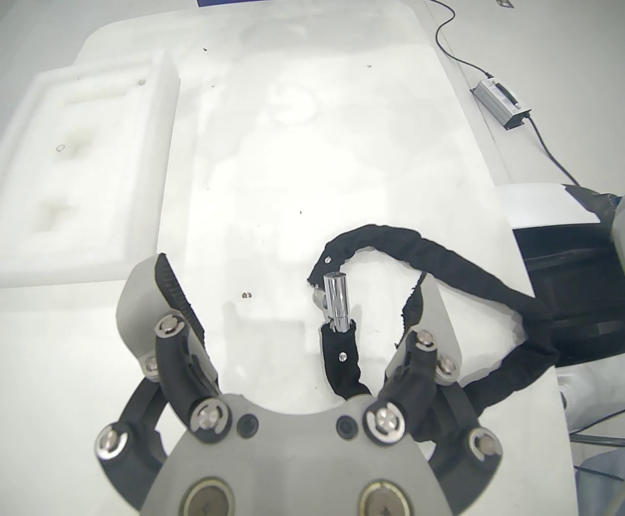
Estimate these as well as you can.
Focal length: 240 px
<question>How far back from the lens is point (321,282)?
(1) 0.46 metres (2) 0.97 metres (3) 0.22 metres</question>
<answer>3</answer>
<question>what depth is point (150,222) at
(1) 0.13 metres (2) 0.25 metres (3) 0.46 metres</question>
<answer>2</answer>
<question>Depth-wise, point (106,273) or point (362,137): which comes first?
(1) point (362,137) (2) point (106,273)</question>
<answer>2</answer>
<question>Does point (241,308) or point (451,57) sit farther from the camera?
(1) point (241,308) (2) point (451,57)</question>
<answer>2</answer>
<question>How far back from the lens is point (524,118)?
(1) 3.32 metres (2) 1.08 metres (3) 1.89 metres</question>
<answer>2</answer>
